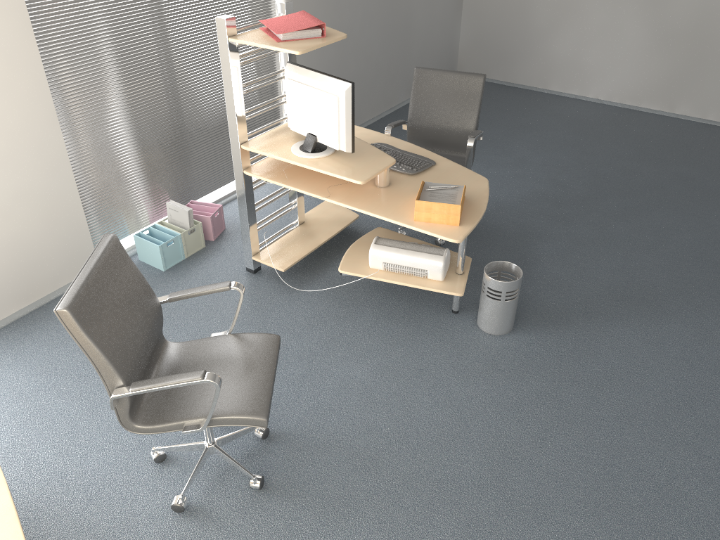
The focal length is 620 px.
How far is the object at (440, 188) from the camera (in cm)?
325.0
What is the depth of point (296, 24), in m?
3.22
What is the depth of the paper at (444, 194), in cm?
319.0
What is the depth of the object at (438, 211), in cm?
321.1
